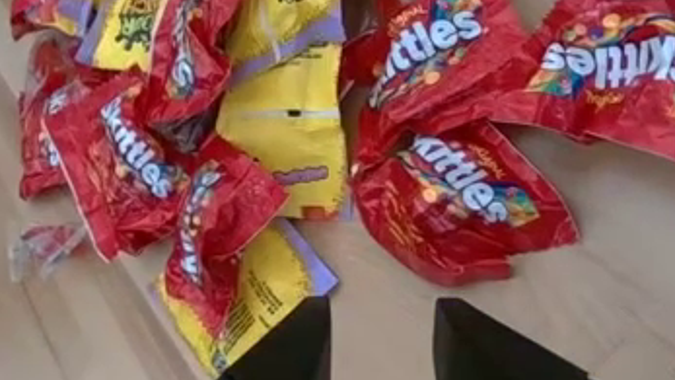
### For someone looking through this camera's viewfinder, is the red sweet at (623, 84) on their right or left?
right

### After rotating the frame by 180°, which direction from the red packet at (460, 205), right or left, would you look to find the red sweet at (623, 84)?
left

### Reading the picture downward from its upper edge, which comes last, the red packet at (460, 205) or the red sweet at (623, 84)?
the red packet

